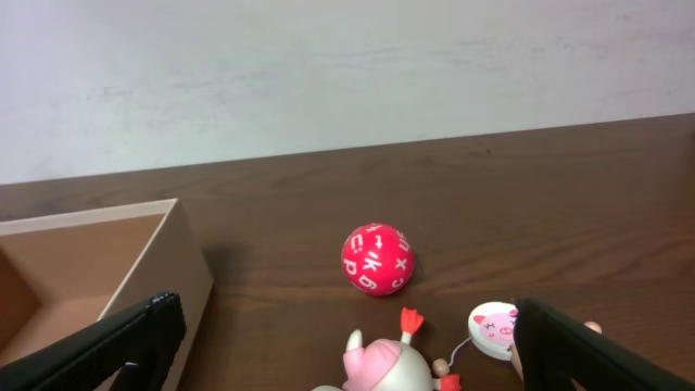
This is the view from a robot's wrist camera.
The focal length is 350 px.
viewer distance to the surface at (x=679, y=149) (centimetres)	47
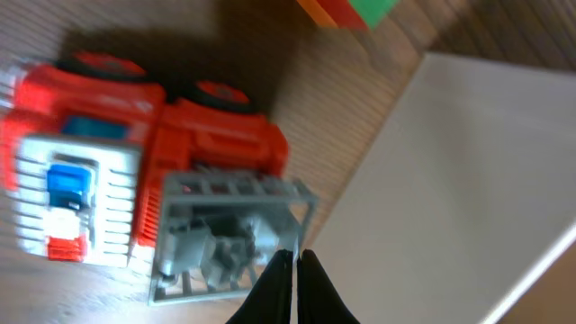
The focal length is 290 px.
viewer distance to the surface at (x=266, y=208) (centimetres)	9
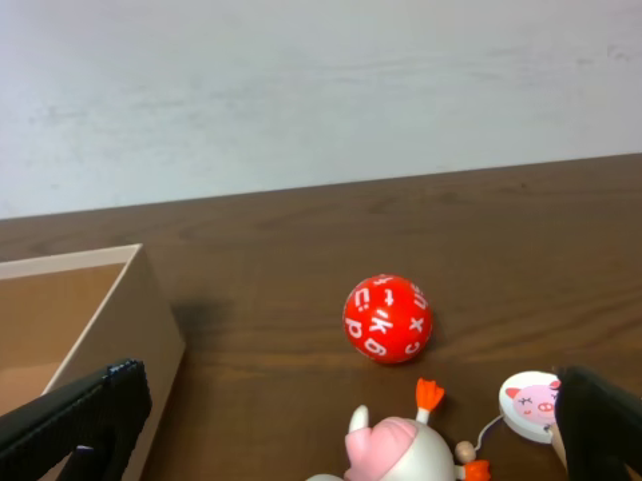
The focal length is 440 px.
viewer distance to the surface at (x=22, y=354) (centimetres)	37
